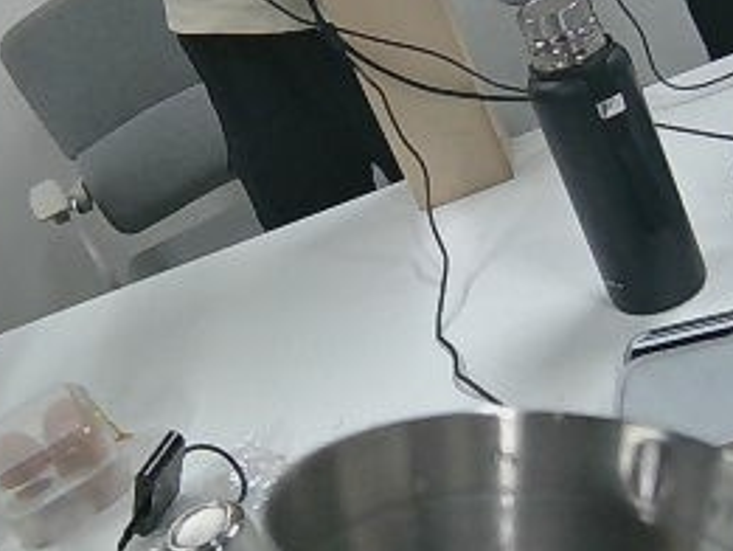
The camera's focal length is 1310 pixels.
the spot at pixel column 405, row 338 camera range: 1.018 m.
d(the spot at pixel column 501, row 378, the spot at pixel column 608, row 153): 0.179 m.
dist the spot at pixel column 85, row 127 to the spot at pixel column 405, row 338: 1.414 m.
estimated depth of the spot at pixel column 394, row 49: 1.124 m.
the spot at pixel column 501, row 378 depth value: 0.912 m.
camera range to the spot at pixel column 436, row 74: 1.134 m.
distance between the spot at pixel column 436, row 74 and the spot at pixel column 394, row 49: 0.043 m.
